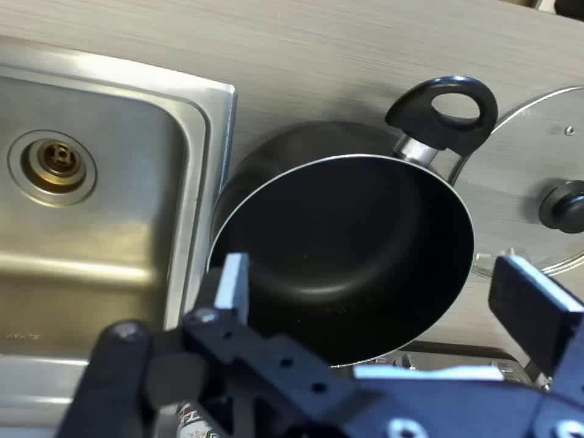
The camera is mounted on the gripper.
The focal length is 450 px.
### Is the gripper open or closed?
The gripper is open.

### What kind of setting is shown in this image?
The setting is a kitchen counter with a built-in sink.

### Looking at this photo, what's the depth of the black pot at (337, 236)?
Roughly 52.0 cm

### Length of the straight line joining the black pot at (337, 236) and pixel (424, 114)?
Roughly 21.8 cm

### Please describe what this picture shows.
The picture shows a black pot with a looped handle between a metal sink and a clear lid with a black knob, with parts of a dark gripper in the foreground.

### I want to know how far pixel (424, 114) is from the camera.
Roughly 33.0 cm

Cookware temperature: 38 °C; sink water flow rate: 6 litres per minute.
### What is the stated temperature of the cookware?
38 °C

